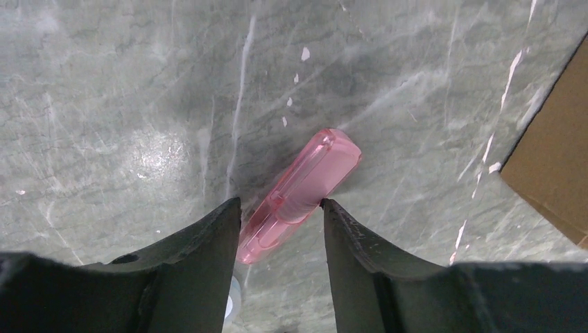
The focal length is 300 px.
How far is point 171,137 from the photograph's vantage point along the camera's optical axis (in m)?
0.13

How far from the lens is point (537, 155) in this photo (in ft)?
0.49

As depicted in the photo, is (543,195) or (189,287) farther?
(543,195)

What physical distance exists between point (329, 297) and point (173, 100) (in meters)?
0.16

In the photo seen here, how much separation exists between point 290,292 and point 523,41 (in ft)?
0.60

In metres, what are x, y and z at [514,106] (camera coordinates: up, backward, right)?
(0.032, -0.151, 0.113)

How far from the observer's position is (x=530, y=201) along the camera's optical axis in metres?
0.15

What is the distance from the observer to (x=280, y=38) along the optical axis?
118 millimetres

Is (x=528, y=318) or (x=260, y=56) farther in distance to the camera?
(x=260, y=56)

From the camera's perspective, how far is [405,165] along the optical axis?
0.519 feet

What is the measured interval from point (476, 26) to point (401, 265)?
0.380 ft

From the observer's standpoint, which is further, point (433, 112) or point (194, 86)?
point (433, 112)

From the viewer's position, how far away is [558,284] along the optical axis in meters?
0.03

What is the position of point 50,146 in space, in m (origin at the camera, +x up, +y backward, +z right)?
(0.009, -0.123, -0.101)

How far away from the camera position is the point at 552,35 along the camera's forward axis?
13.6 centimetres

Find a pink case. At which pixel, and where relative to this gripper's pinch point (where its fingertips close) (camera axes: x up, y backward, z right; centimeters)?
(299, 194), offset (0.5, 1.1, 0.9)

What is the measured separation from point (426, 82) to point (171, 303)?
13.3cm

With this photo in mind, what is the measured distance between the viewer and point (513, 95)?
14.8 centimetres
